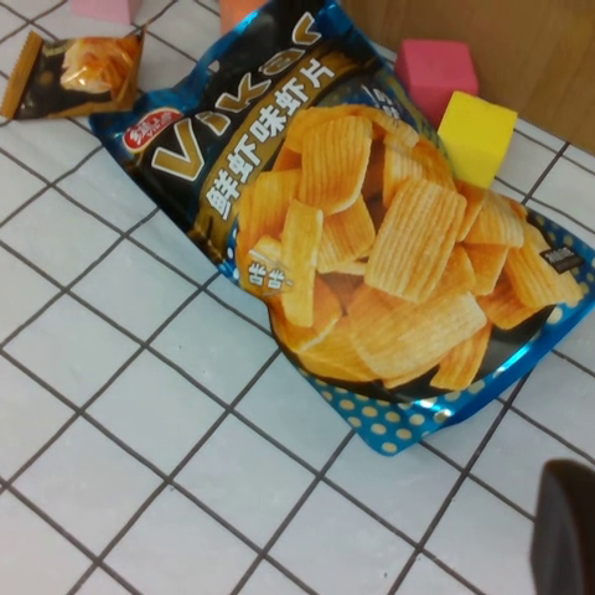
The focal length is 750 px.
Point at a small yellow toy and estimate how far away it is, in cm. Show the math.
Position in the image: (476, 129)
Edges: (439, 127), (505, 152)
Apparent size = √((505 − 439)² + (152 − 127)²) = 71 px
Actual size ≈ 3.4 cm
Depth = focal length × actual size / apparent size = 750 × 3.4 / 71 = 35.9 cm
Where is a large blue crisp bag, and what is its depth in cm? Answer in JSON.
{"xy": [415, 290], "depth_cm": 30.7}
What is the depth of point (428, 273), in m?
0.307
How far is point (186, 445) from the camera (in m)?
0.308
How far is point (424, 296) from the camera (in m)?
0.306
